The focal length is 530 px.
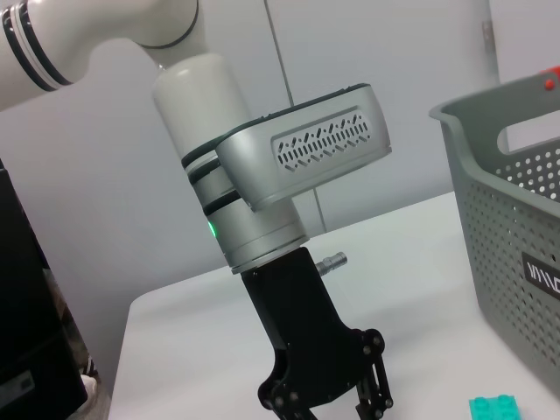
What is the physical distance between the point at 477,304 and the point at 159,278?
1.537 feet

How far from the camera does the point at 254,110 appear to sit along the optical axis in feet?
2.48

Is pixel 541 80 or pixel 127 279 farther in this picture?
pixel 127 279

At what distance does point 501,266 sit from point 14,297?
1.829 feet

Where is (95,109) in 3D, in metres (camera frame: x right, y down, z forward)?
(-0.254, -0.138, 0.716)

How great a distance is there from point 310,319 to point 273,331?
1.01 inches

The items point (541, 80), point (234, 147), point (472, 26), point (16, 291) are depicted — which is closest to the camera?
point (234, 147)

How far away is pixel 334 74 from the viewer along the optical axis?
0.75 meters

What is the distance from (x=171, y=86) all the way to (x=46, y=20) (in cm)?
9.9

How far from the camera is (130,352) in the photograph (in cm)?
61.6

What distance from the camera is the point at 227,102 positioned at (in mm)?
363

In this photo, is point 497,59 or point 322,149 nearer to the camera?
point 322,149

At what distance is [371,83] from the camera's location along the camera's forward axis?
0.77 metres

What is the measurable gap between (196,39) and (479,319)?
34.6 centimetres

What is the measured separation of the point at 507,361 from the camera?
0.43 m

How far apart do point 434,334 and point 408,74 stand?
1.379ft

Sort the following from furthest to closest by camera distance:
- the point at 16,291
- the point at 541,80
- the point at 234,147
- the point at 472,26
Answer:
the point at 472,26 → the point at 16,291 → the point at 541,80 → the point at 234,147

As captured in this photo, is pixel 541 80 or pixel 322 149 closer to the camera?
pixel 322 149

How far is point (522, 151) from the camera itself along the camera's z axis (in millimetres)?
494

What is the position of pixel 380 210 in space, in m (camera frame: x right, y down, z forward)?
(0.148, -0.003, 0.828)

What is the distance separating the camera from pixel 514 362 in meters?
0.42

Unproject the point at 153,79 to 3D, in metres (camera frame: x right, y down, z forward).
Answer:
(-0.177, -0.180, 0.719)

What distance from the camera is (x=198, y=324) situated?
633 mm
